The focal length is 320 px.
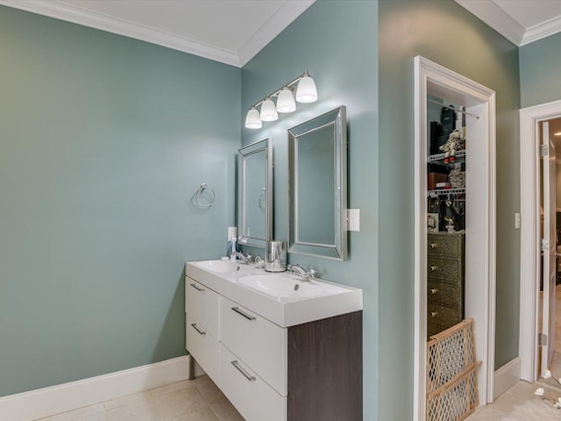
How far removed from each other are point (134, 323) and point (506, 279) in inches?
109

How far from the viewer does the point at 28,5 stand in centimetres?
207

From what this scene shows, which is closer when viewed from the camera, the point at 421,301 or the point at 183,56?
the point at 421,301

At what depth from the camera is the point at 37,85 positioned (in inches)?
83.5

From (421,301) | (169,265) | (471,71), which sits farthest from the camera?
(169,265)

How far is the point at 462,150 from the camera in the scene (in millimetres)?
2471

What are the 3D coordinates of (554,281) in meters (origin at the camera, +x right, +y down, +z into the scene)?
(2.40, 0.62, 2.73)

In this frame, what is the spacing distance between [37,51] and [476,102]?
9.67 ft

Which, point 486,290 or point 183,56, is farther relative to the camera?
point 183,56

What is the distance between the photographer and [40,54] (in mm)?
2130

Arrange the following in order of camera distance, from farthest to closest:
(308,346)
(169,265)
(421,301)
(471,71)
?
(169,265) > (471,71) > (421,301) > (308,346)

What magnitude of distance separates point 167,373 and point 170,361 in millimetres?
85

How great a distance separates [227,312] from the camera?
186 cm

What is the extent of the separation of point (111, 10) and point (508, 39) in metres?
2.88

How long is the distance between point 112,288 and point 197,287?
0.62 m

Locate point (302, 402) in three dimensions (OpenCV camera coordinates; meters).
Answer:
(0.10, 0.86, 1.41)

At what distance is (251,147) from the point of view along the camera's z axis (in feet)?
8.48

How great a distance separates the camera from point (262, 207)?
250 cm

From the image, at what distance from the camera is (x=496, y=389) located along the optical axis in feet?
7.07

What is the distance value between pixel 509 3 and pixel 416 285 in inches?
77.5

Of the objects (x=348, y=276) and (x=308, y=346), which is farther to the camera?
(x=348, y=276)

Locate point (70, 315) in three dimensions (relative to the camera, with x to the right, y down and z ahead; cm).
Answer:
(-144, 72, 218)

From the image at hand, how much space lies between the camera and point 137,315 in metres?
2.39
